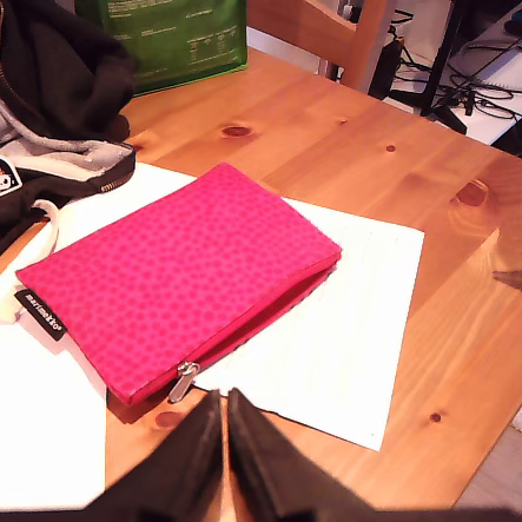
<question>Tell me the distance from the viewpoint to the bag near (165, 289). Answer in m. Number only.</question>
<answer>0.362</answer>
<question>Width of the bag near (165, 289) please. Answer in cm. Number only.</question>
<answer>12.7</answer>
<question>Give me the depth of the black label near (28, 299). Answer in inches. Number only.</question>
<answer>14.5</answer>
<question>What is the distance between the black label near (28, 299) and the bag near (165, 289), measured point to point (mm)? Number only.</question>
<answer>95</answer>
